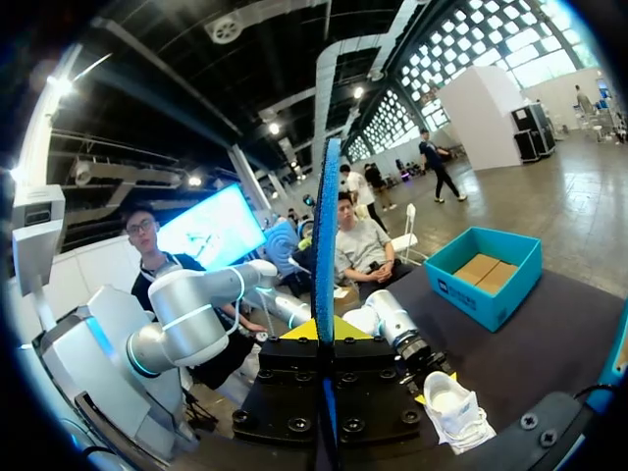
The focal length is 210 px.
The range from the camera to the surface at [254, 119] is 5.67 m.
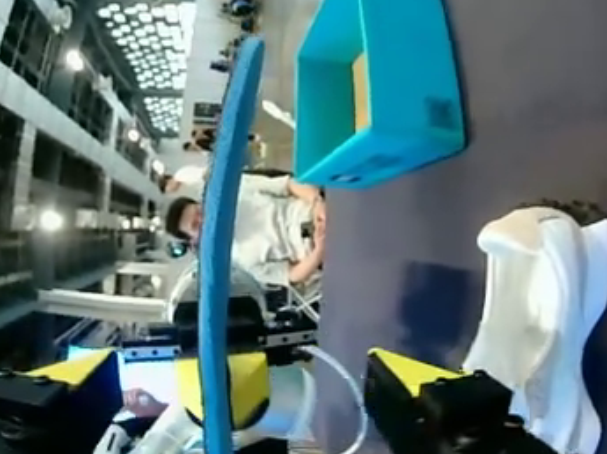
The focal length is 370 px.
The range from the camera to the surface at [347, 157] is 0.52 m.
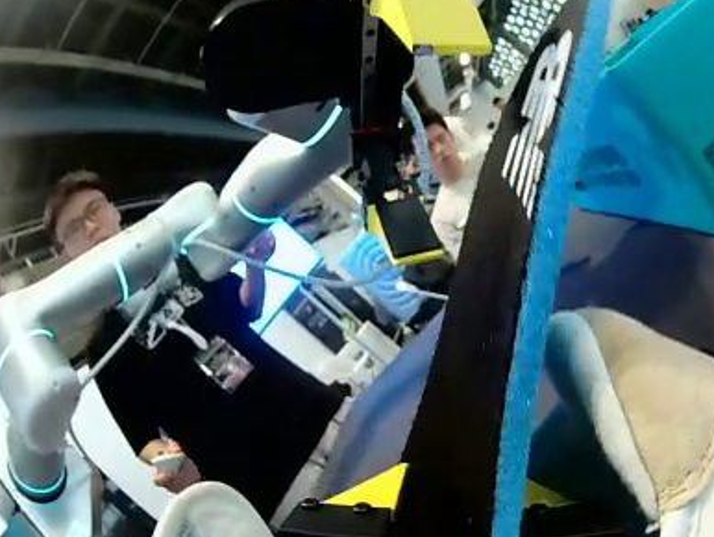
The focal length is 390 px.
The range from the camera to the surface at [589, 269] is 0.35 m.
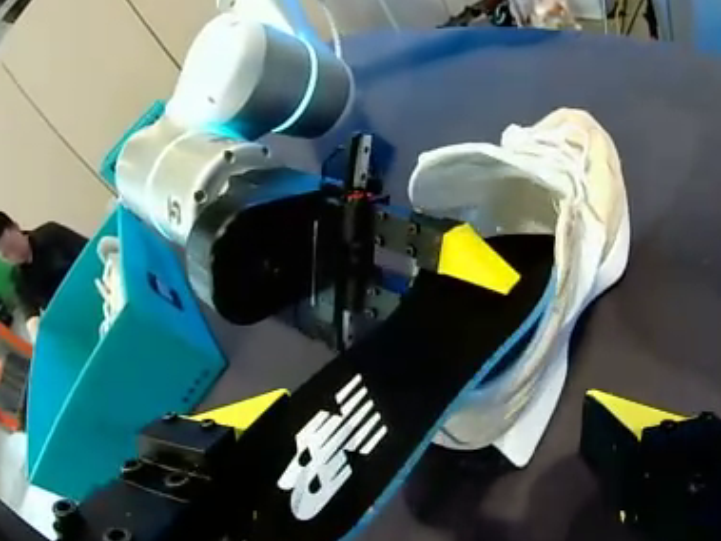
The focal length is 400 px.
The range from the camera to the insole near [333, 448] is 0.11 m.
